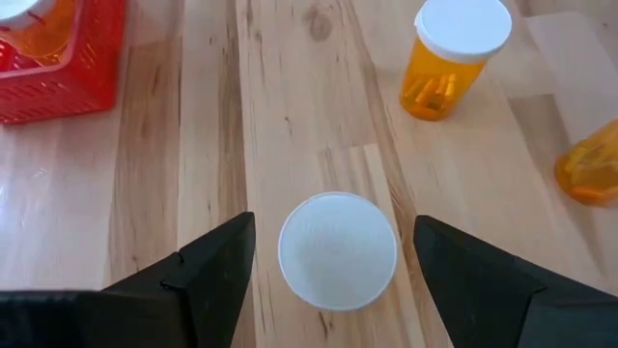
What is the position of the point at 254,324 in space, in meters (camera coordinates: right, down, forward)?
(-0.031, 0.079, 0.168)

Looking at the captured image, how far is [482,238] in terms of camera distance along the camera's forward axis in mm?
179

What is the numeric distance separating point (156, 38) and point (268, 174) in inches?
6.09

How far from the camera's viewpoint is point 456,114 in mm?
210

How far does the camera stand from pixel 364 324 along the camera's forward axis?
0.165m

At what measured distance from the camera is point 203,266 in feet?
0.222

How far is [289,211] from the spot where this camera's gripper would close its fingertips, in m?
0.085

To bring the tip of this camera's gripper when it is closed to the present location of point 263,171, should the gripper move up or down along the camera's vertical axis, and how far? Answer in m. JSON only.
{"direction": "up", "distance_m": 0.023}

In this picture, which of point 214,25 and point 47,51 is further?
point 214,25

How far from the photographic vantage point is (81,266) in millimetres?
184

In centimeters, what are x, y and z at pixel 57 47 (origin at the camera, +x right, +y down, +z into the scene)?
(-15.6, -7.9, 19.0)

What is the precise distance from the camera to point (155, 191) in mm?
200

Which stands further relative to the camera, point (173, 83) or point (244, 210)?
point (173, 83)

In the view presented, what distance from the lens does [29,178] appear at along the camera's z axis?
0.682 feet

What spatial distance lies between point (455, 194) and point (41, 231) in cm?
25.8

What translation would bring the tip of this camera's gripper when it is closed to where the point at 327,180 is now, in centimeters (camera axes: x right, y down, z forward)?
(0.0, -1.7, 8.8)

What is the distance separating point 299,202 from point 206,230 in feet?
0.194

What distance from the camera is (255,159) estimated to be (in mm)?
205

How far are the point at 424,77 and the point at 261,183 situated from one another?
0.379 feet

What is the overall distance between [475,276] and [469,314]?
0.034 feet

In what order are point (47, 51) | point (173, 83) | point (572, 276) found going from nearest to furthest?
point (572, 276), point (47, 51), point (173, 83)

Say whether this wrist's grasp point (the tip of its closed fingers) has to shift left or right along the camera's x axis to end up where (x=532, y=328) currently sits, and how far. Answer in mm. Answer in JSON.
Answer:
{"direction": "right", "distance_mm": 31}

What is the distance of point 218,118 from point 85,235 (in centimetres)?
11.1

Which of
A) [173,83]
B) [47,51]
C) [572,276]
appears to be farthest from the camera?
[173,83]

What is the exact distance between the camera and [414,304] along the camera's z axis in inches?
6.61

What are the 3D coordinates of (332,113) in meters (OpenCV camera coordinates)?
(0.015, -0.044, 0.215)
